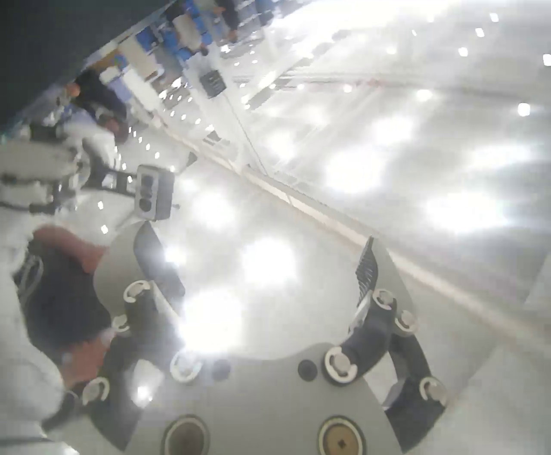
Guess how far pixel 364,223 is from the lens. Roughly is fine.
around 4.3 meters
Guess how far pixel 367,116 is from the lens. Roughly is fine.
around 4.9 meters
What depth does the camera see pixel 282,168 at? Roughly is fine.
around 6.0 meters
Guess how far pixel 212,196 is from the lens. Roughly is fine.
around 6.5 meters
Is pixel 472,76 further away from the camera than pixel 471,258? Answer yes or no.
yes
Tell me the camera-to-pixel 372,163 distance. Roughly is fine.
around 4.5 meters
